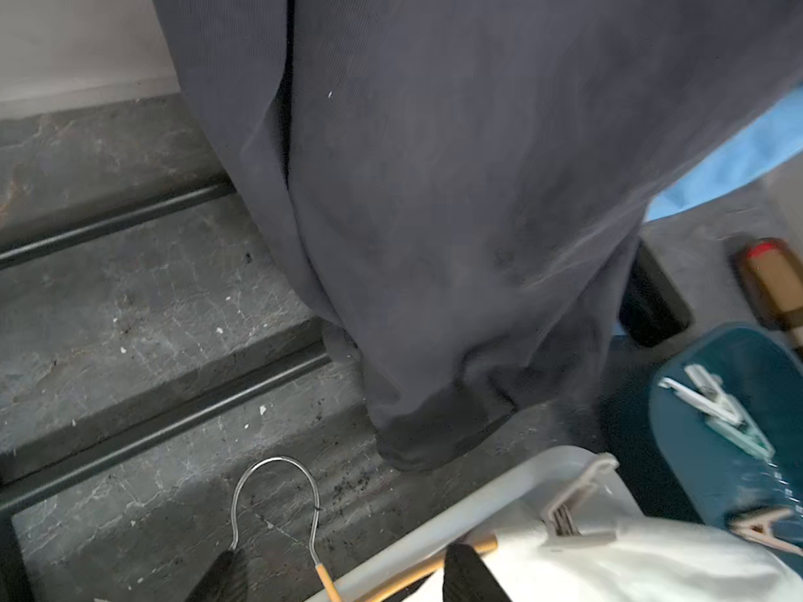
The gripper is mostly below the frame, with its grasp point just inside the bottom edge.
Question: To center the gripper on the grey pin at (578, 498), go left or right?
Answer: Right

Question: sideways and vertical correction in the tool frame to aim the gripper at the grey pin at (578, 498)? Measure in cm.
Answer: Right by 12.0 cm / down by 8.7 cm

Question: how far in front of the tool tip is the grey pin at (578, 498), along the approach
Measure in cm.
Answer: 10.3 cm

